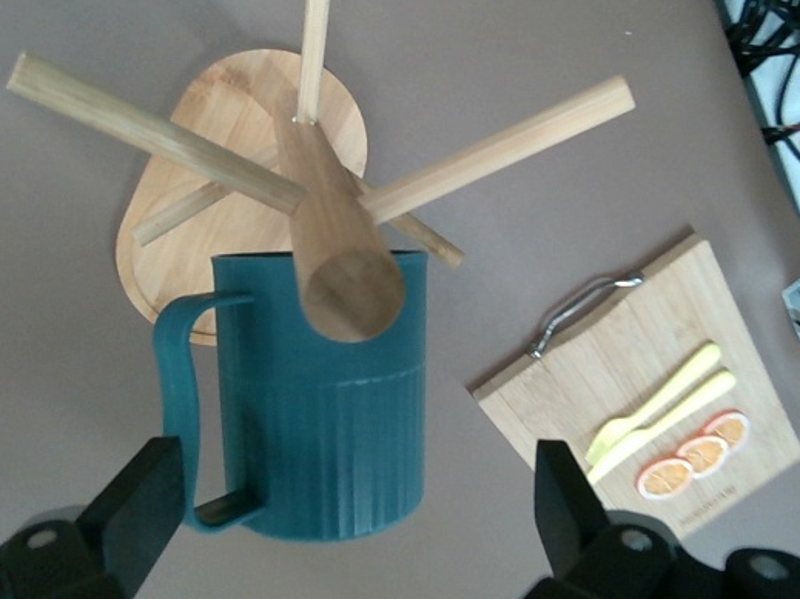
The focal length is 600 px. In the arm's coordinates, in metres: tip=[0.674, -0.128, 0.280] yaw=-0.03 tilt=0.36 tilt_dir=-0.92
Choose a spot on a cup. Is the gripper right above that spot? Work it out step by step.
Cup: pixel (321, 414)
Where the gripper would land: (340, 404)
Offset right in the image ~ -0.006 m
Offset up in the image ~ -0.002 m
Image right, in the arm's axes = (cos(yaw), sin(yaw)) = (cos(-0.03), sin(-0.03)) = (1.000, -0.030)
Image up, in the arm's axes = (-sin(yaw), cos(yaw)) = (0.030, 1.000)
Move = offset right * image right + offset up * image up = -0.006 * (1.000, -0.030) + (-0.002) * (0.030, 1.000) = (-0.006, -0.002) m
Target = tip + move = (0.674, -0.128) + (-0.006, -0.002) = (0.668, -0.130) m
Length of the move = sqrt((-0.006)**2 + (-0.002)**2) = 0.006 m
Lined up (within 0.02 m)? 0.006 < 0.02, so yes
